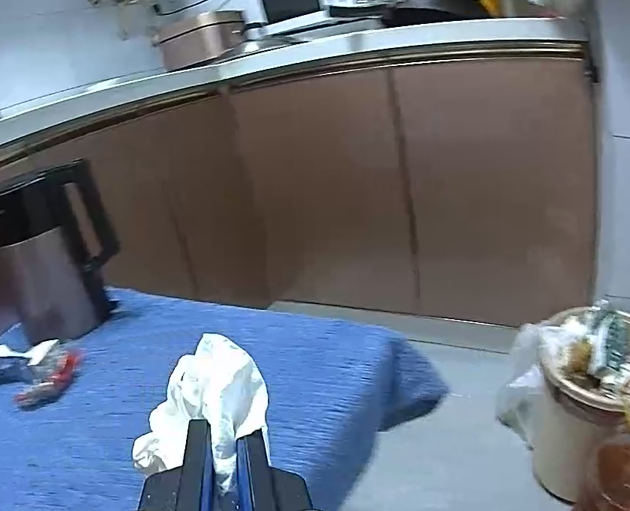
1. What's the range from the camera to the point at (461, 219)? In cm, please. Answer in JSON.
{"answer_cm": 104.1}
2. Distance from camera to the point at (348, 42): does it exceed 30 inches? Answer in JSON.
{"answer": true}
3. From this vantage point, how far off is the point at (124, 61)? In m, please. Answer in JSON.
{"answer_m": 1.517}
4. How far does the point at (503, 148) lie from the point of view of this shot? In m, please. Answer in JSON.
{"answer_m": 0.931}
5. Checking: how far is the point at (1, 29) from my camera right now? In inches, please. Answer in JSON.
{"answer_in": 42.0}
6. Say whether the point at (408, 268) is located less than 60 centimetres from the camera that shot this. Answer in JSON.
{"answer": false}
